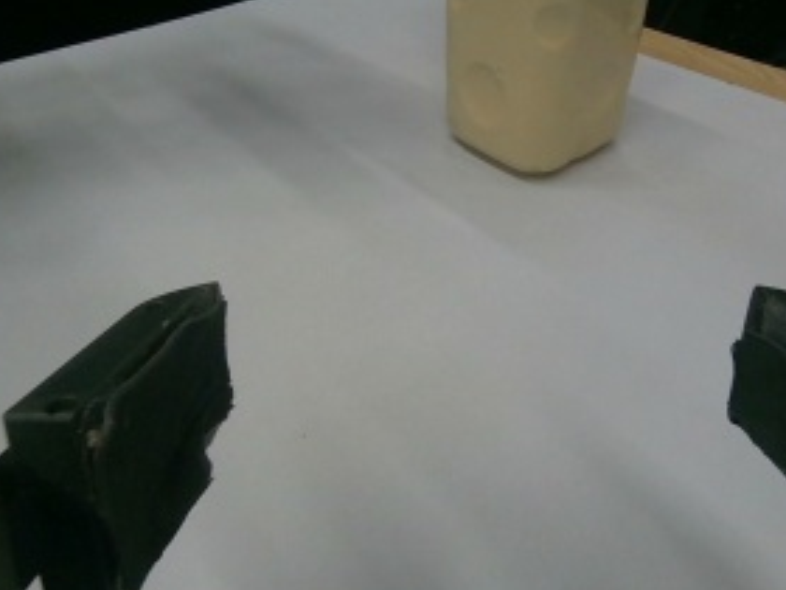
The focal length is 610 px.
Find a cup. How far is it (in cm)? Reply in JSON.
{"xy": [545, 54], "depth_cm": 27.9}
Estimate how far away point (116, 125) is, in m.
0.395
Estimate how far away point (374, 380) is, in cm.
23.4
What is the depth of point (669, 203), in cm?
31.3
